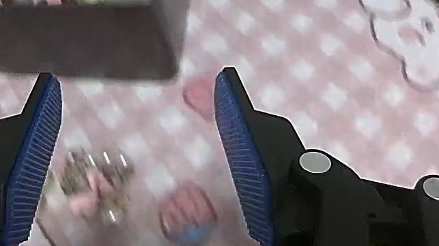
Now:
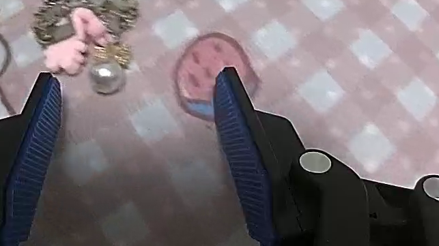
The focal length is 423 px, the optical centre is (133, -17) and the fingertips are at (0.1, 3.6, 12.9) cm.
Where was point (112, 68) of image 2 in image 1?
[117, 212]
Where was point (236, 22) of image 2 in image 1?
[203, 174]
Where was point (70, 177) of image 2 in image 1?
out of view
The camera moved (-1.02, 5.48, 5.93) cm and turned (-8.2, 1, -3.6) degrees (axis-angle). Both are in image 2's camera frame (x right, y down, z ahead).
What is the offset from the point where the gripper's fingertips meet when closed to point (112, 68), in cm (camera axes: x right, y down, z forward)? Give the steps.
Match in image 1: (117, 212)
Lens distortion: too large to triangulate
Depth by eye ≈ 14.1 cm
Right of the camera = (x - centre x) * depth / focal length = (112 - 133) * 14.1 / 423 = -0.7 cm
Down from the camera = (y - centre y) * depth / focal length = (68 - (-17)) * 14.1 / 423 = 2.8 cm
From the fingertips = (right, down, depth) - fingertips = (-0.7, 2.8, 14.1) - (0.1, 3.6, 12.9) = (-0.8, -0.8, 1.2) cm
Would the fingertips close on that exact spot? maybe
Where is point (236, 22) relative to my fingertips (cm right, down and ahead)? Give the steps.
Match in image 1: (203, 174)
Lens distortion: too large to triangulate
Depth by eye ≈ 14.4 cm
Right of the camera = (x - centre x) * depth / focal length = (236 - 133) * 14.4 / 423 = 3.5 cm
Down from the camera = (y - centre y) * depth / focal length = (22 - (-17)) * 14.4 / 423 = 1.3 cm
From the fingertips = (right, down, depth) - fingertips = (3.5, 1.3, 14.4) - (0.1, 3.6, 12.9) = (3.4, -2.3, 1.5) cm
Would the fingertips close on that exact spot? no
